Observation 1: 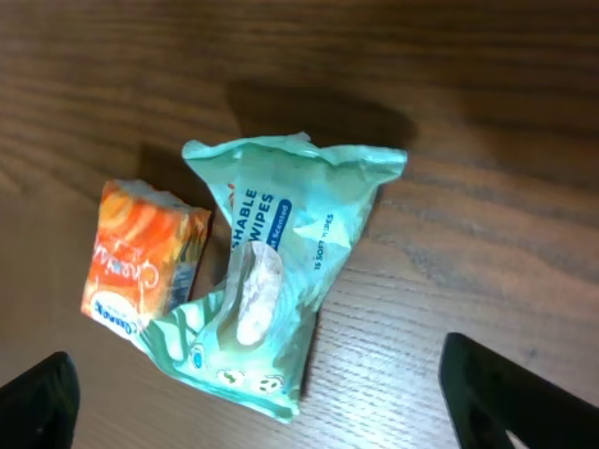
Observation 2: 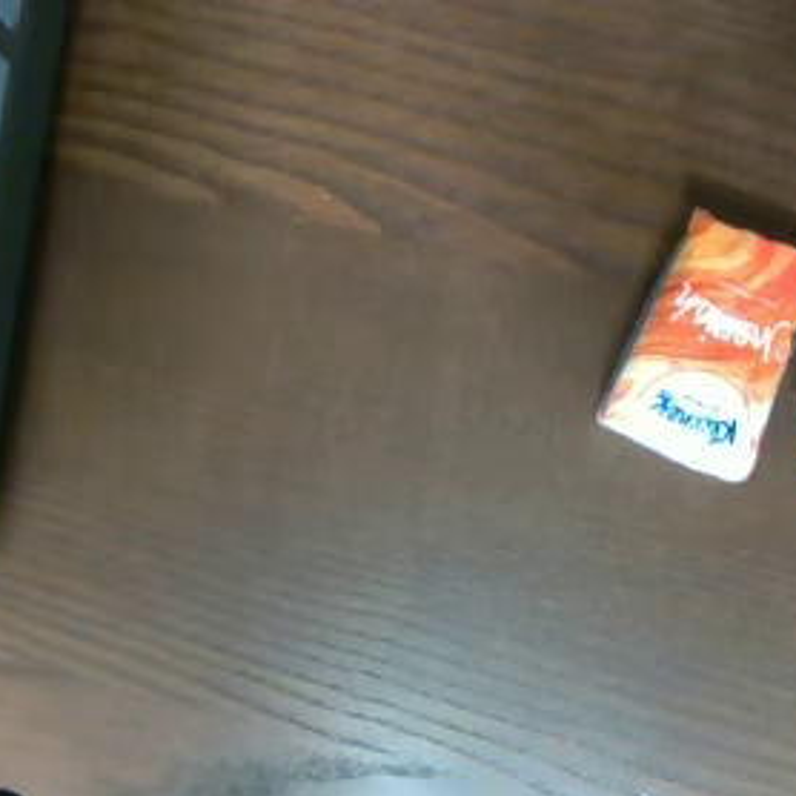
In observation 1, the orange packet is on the left.
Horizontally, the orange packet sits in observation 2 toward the right.
